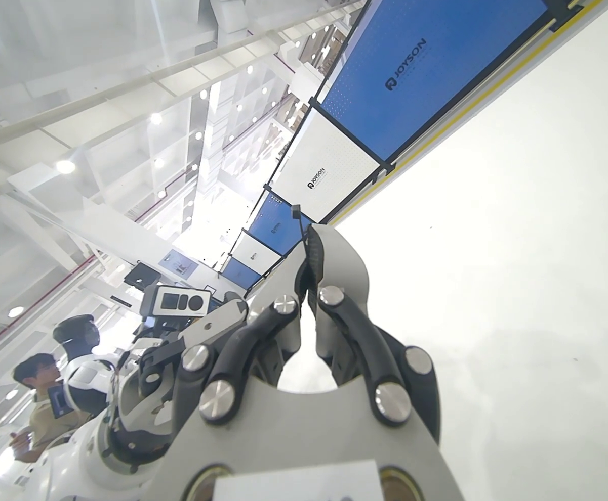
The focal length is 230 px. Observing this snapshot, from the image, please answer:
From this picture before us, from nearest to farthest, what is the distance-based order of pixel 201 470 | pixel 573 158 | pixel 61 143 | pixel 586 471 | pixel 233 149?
pixel 201 470, pixel 586 471, pixel 573 158, pixel 61 143, pixel 233 149

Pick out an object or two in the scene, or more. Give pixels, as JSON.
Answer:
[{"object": "zip tie", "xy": [296, 210]}]

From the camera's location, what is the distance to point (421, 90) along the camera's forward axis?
1.511 meters

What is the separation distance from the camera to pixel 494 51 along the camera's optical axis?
1246 millimetres

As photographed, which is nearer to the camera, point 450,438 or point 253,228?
point 450,438

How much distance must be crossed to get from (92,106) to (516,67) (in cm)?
442.8

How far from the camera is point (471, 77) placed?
53.79 inches

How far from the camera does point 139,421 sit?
0.644ft

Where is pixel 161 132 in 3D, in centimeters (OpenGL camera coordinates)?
(-241.6, 204.7, -405.6)

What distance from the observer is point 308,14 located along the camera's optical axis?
4.896 m

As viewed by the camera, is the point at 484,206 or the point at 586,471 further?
the point at 484,206

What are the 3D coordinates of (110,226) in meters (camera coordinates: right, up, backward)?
(-2.737, 0.356, -3.509)

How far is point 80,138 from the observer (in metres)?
2.962

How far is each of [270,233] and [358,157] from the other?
1.570 meters

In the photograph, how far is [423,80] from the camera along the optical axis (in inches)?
57.72

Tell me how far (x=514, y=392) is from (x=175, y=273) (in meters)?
4.133

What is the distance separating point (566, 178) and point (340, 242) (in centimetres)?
20.9

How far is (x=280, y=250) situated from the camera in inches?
128.97
